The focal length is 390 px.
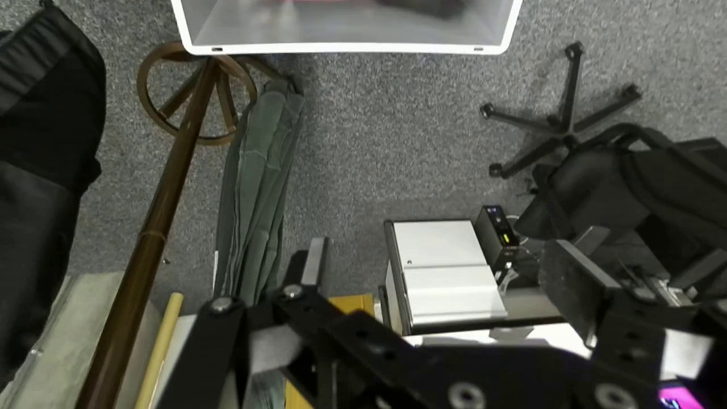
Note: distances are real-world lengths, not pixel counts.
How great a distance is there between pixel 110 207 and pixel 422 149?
5.126 ft

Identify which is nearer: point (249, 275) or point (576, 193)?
point (249, 275)

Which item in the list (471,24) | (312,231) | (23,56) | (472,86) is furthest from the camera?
(312,231)

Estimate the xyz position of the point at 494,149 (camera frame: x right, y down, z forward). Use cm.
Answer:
(66.0, -26.4, 186.6)

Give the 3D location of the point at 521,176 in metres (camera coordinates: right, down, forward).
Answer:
(0.846, -0.143, 2.009)

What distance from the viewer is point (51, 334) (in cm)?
201.9

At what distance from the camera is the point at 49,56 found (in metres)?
0.480

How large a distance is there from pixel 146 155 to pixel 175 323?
1.253 m

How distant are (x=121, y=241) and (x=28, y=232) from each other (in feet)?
6.568

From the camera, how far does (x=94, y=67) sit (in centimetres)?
53.5

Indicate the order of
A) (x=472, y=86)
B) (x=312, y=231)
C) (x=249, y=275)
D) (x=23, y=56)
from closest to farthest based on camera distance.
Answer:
(x=23, y=56), (x=249, y=275), (x=472, y=86), (x=312, y=231)

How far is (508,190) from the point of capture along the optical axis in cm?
207.0

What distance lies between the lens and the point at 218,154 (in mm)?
1757

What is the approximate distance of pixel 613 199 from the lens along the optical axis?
1.372 metres

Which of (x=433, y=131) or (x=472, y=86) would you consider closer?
(x=472, y=86)

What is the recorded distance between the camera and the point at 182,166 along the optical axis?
2.423ft

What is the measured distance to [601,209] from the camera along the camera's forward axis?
4.612ft

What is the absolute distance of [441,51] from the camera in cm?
73.3

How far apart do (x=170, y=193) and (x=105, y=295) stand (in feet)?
6.351

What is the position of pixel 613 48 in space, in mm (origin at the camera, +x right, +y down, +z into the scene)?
(1019, -620, 1550)

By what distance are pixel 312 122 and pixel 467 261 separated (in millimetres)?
1021

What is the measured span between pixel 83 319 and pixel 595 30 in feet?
9.091

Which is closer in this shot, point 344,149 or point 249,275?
point 249,275
